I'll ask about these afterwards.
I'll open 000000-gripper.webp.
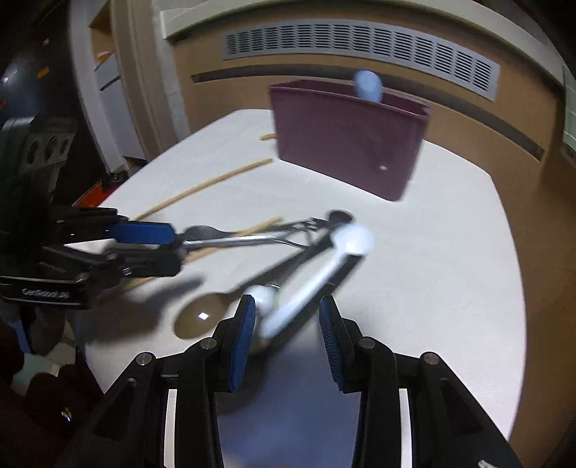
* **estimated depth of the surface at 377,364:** 0.064 m
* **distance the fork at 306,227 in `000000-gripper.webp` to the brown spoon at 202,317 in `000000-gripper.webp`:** 0.121 m
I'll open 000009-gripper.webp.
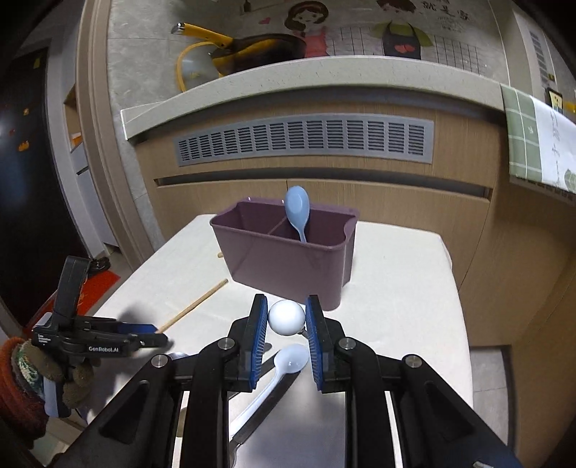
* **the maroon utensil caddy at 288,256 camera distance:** 0.249 m
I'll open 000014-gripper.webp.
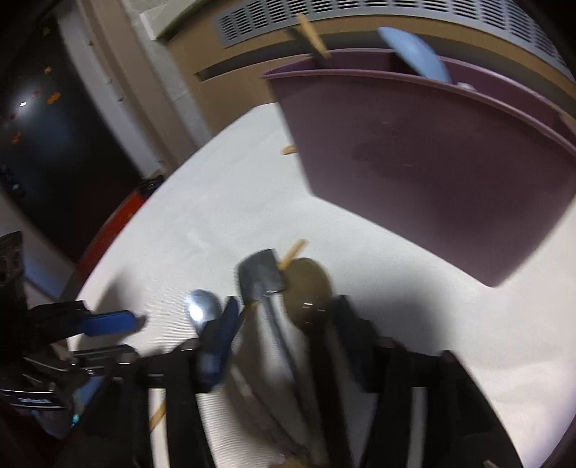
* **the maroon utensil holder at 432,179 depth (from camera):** 0.083 m
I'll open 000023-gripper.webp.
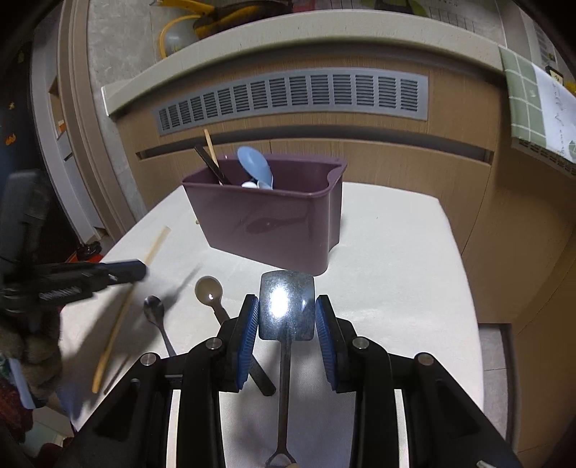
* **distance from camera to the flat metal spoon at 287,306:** 0.120 m
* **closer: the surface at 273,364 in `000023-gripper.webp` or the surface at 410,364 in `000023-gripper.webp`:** The surface at 410,364 in `000023-gripper.webp`
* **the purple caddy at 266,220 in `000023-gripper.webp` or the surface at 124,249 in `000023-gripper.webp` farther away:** The surface at 124,249 in `000023-gripper.webp`
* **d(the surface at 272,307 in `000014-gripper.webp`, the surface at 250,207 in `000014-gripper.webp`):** 0.098 m
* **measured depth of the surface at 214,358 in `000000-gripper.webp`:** 0.071 m
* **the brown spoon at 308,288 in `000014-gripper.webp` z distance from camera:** 0.133 m
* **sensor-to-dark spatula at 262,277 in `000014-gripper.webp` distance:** 0.148 m
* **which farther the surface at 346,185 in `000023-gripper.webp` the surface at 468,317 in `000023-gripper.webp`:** The surface at 346,185 in `000023-gripper.webp`
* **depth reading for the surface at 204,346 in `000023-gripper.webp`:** 0.075 m
